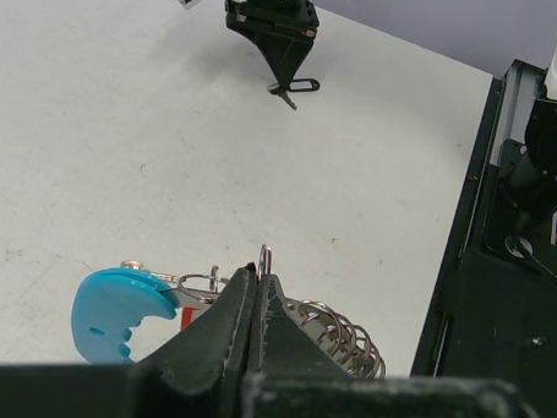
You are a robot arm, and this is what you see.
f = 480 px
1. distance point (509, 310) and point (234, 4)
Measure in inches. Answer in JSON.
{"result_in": 16.3}
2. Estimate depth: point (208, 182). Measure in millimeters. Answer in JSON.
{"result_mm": 499}
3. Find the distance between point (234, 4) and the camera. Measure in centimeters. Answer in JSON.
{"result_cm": 50.9}
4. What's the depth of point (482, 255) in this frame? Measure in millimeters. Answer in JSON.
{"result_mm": 496}
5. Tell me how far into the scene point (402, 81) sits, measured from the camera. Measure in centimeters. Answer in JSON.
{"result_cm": 67.5}
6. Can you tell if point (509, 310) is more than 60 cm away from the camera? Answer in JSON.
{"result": false}
